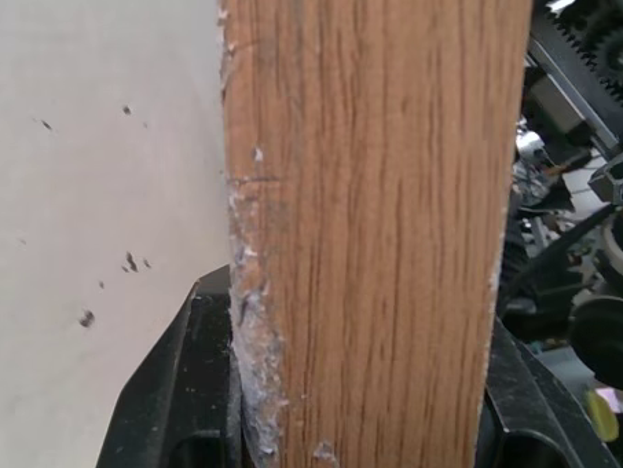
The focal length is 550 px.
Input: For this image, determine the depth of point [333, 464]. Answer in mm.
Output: 61 millimeters.
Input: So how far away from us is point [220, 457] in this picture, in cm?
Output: 5.9 centimeters.
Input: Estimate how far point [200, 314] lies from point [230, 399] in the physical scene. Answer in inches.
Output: 0.7 inches.
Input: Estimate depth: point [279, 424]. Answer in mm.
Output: 60 millimeters.
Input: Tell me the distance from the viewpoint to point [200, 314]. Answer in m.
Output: 0.076 meters.
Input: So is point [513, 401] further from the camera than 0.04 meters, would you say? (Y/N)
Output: Y.
